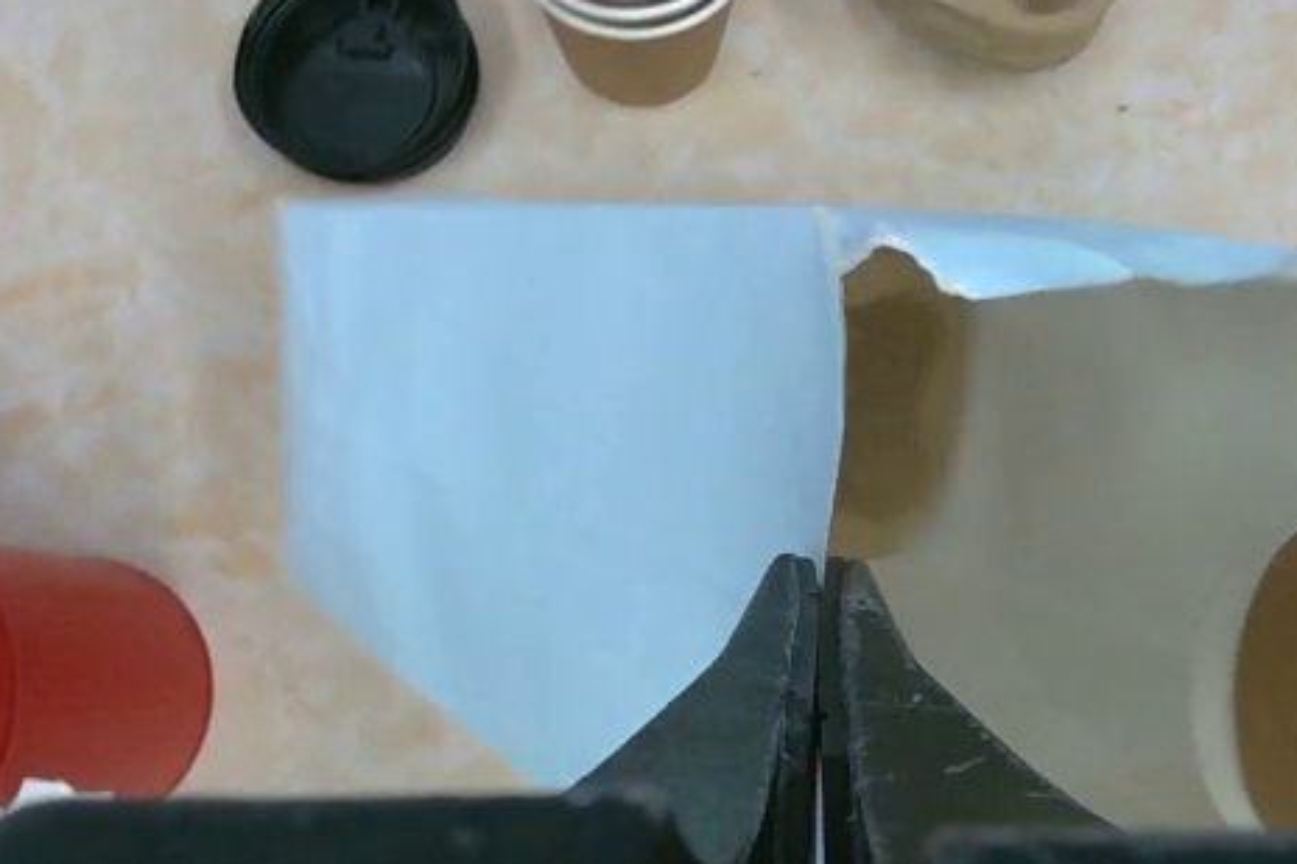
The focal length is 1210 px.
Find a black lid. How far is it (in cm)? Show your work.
Location: (353, 57)
Edge pixels: (236, 65), (476, 65)
Apparent size = 476 - 236 = 240 px
Actual size ~ 9.5 cm
Distance = focal length * actual size / apparent size = 1210 * 9.5 / 240 = 47.9 cm
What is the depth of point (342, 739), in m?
0.452
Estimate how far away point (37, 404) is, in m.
0.463
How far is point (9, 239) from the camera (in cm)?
47.3
